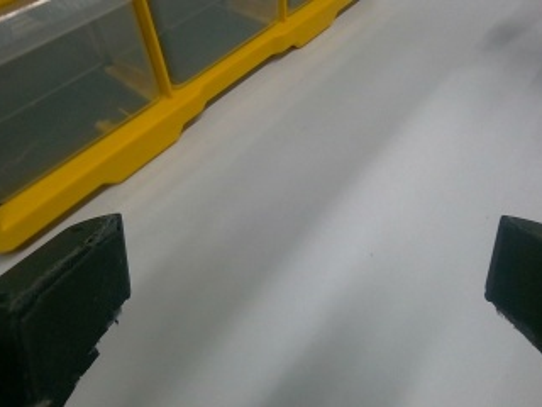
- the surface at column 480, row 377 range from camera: 15.6 cm.
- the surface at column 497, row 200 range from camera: 21.2 cm.
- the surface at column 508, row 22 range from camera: 33.3 cm.
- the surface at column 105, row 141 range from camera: 21.5 cm.
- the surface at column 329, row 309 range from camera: 17.6 cm.
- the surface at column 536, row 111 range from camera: 25.9 cm.
